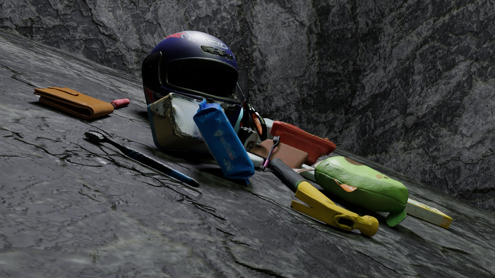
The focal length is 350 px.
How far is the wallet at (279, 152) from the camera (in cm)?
86.1
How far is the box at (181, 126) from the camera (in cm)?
66.4
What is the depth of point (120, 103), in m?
0.886
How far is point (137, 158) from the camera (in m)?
0.474
